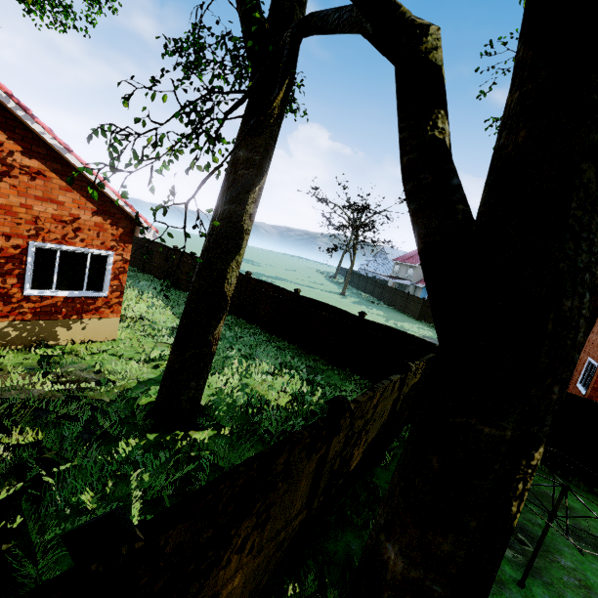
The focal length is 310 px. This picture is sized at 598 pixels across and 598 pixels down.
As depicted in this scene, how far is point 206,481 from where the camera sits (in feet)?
18.6

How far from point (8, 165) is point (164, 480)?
7.71 meters

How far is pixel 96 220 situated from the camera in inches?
346

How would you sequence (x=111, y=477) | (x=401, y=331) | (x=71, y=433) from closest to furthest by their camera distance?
(x=111, y=477) < (x=71, y=433) < (x=401, y=331)

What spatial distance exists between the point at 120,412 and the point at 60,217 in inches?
210

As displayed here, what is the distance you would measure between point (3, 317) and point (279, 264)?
60.4 metres

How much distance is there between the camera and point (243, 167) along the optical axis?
5.86 m

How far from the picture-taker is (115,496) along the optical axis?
4887 millimetres

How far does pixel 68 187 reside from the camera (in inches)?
318

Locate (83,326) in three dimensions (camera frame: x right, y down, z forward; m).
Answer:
(-6.47, 0.85, 9.36)

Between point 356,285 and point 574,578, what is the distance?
48703mm

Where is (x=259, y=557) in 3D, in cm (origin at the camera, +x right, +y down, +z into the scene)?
(-45, 298, 358)

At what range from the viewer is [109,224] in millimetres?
9106

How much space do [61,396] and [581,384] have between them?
62.8 feet

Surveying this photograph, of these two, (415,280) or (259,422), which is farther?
(415,280)

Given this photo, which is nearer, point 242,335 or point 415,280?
point 242,335

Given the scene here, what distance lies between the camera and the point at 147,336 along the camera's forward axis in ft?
34.9

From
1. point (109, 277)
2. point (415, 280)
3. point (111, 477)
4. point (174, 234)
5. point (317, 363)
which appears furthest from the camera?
point (174, 234)

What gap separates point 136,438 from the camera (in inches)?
244

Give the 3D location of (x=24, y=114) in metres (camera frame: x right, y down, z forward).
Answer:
(-6.02, -4.04, 6.84)

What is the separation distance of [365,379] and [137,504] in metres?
9.17

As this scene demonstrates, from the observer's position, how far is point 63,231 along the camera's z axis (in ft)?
27.1
